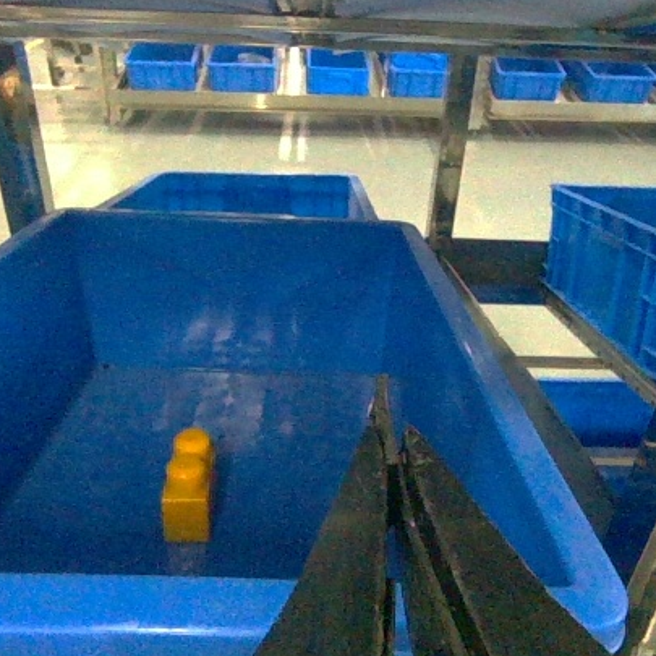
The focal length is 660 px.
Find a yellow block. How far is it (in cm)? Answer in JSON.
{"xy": [193, 465], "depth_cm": 45.3}
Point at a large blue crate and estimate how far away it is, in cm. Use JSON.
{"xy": [175, 193], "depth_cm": 108.7}
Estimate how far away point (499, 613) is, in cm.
6.5
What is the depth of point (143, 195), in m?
0.94
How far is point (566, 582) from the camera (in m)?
0.23
